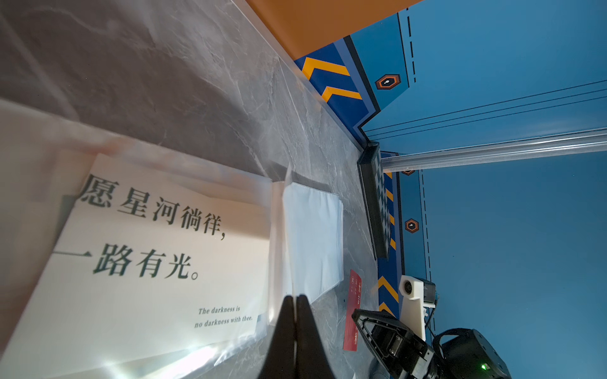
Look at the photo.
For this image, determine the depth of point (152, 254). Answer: 12.5 cm.
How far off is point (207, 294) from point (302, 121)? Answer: 25.5 cm.
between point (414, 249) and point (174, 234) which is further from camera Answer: Point (414, 249).
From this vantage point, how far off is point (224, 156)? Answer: 19.9 cm.
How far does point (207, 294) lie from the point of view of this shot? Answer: 15.1 cm.
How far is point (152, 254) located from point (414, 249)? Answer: 80.7 cm.
